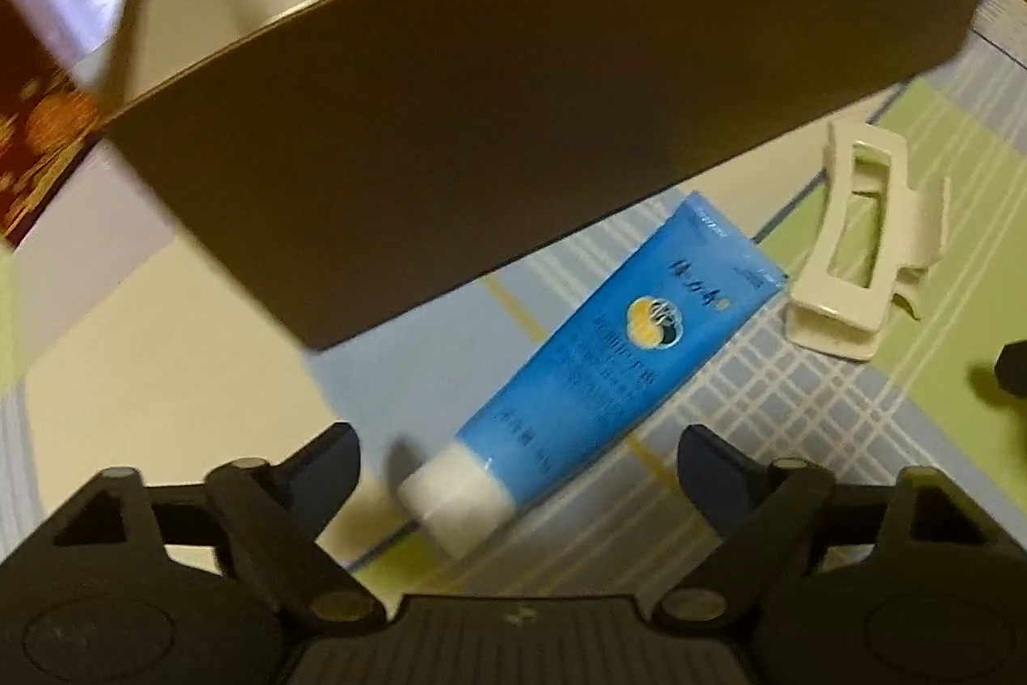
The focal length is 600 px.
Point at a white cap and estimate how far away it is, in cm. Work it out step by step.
Location: (459, 500)
Edges: (426, 462), (488, 536)
Size in the image = √((488 − 426)² + (536 − 462)²) = 97 px
Physical size ≈ 2.6 cm
Depth = focal length × physical size ÷ size in the image = 600 × 2.6 ÷ 97 = 16.1 cm
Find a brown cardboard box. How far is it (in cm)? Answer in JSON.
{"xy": [524, 91], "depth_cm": 15.0}
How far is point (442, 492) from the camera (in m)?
0.154
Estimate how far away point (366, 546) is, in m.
0.171
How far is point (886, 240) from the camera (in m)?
0.166
